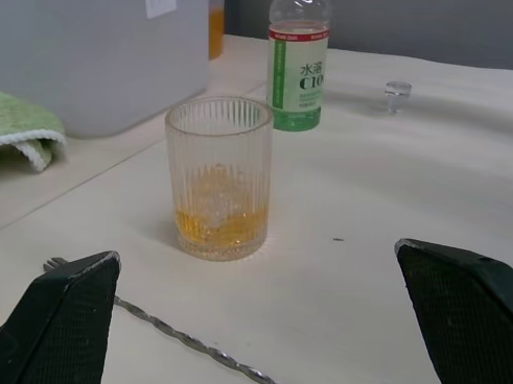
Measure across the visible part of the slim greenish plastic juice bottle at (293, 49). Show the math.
Actual span ≈ 5.8 cm
Edge pixels: (269, 49), (326, 51)
Span in the image = √((326 - 269)² + (51 - 49)²) = 57 px
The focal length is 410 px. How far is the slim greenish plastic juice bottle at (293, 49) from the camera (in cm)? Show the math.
Distance from the camera = focal length × actual span / span in the image = 410 × 5.8 / 57 = 41.7 cm
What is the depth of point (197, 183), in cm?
25.9
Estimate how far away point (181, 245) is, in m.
0.304
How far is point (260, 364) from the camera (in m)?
0.219
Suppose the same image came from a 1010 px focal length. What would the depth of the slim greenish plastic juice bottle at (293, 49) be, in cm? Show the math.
Distance from the camera = focal length × actual span / span in the image = 1010 × 5.8 / 57 = 102.8 cm
